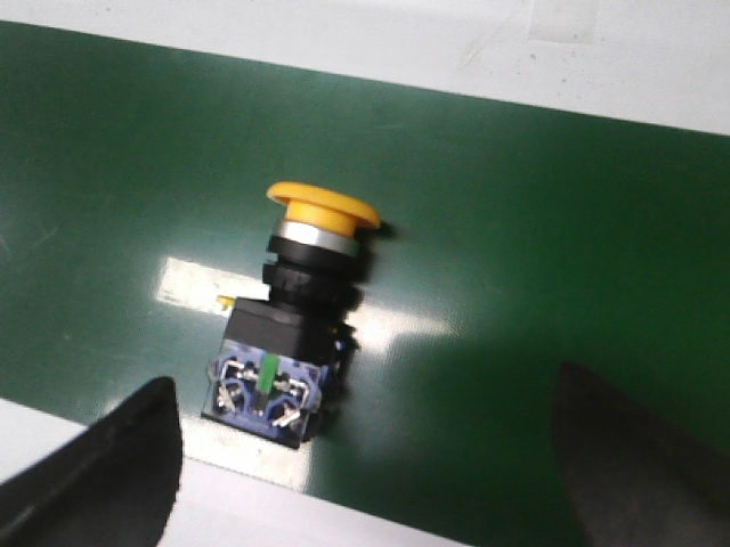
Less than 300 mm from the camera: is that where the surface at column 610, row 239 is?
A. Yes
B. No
A

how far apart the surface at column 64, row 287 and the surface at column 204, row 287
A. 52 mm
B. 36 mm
A

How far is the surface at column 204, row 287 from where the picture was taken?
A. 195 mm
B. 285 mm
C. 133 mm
A

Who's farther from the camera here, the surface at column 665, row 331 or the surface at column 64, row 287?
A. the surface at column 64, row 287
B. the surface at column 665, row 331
A

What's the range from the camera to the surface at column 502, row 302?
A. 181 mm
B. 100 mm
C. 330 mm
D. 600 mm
A

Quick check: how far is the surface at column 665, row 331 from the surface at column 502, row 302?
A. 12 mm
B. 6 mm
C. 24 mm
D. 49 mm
D

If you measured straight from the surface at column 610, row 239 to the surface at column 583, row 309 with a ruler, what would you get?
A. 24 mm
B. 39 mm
A

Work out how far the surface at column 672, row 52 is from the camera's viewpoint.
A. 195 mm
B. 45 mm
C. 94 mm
A

